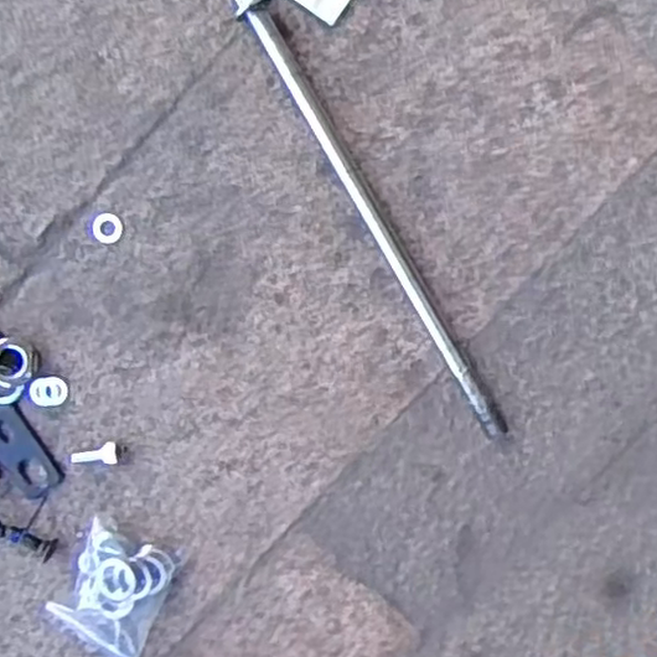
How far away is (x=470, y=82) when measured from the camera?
0.42 meters

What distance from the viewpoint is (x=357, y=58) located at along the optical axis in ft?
1.37

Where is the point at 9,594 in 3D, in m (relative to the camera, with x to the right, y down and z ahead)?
(-0.181, 0.150, 0.455)

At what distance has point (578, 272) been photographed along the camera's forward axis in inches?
16.93

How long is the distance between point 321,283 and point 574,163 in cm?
14.7

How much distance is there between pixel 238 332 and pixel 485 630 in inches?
8.52

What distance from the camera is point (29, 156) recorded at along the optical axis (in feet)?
1.40

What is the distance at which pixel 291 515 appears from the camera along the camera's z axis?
45.1 centimetres

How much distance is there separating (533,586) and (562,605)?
1.9 centimetres

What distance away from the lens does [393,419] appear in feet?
1.46

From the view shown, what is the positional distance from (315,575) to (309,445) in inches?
2.95

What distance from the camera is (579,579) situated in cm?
45.3

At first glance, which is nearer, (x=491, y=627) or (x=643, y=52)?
(x=643, y=52)

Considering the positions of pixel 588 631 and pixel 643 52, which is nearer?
pixel 643 52

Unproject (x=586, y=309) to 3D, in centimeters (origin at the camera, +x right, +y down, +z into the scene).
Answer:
(13.8, -1.0, 43.3)

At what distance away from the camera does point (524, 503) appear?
448 millimetres

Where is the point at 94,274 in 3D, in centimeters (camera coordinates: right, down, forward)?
(-12.7, -2.9, 43.2)

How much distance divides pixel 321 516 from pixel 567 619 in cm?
14.7

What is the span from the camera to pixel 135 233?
1.414 feet

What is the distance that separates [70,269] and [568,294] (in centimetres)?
26.8
